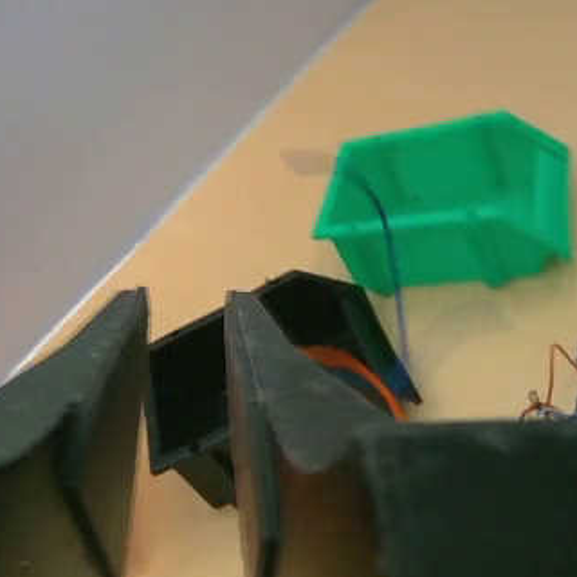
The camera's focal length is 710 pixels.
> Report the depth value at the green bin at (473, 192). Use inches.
23.9 inches.
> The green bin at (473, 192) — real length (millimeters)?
183 millimeters.
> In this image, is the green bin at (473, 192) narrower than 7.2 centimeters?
No.
